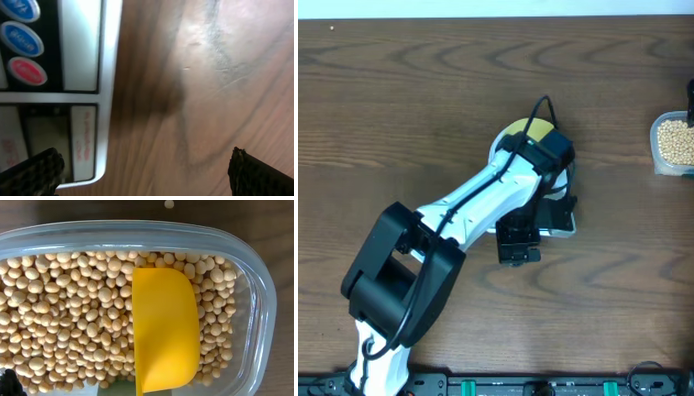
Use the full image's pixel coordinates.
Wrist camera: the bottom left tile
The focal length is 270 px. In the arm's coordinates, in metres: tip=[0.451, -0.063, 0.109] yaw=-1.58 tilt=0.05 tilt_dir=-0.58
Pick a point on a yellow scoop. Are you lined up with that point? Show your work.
Yellow scoop: at (164, 330)
Spot straight below the gripper: (148, 332)
Error right in the image ≈ 0.007 m
Error up in the image ≈ 0.001 m
Image right, in the arm's axes = (cos(yaw), sin(yaw)) = (cos(-1.58), sin(-1.58)) = (-0.009, -1.000)
Image up, in the arm's axes = (-sin(yaw), cos(yaw)) = (1.000, -0.009)
Move = error right * image right + error up * image up = 0.007 * (-0.009, -1.000) + 0.001 * (1.000, -0.009) = (0.001, -0.007) m
Target = tip + move = (0.451, -0.063) + (0.001, -0.007) = (0.452, -0.070) m
Length of the move = sqrt(0.001^2 + (-0.007)^2) = 0.007 m
Lined up (within 0.02 m)? 0.007 < 0.02, so yes
